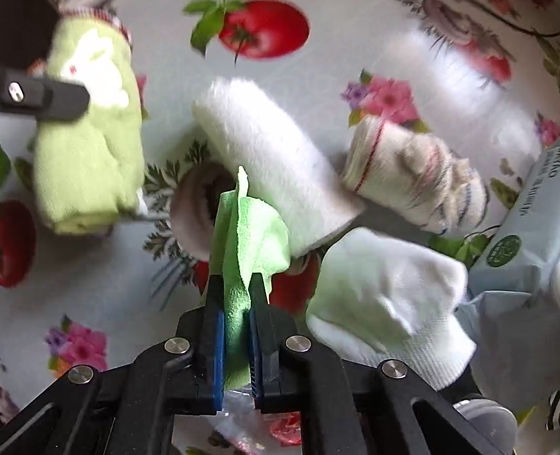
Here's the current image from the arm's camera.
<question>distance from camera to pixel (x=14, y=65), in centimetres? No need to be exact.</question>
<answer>roughly 19 centimetres</answer>
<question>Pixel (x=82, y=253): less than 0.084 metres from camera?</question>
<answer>no</answer>
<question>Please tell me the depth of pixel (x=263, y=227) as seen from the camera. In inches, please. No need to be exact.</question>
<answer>roughly 5 inches</answer>
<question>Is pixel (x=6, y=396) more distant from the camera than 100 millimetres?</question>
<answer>yes</answer>
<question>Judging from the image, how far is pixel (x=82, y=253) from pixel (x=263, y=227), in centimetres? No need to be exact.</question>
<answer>roughly 13 centimetres</answer>
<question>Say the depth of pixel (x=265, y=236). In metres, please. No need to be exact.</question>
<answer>roughly 0.12 metres</answer>
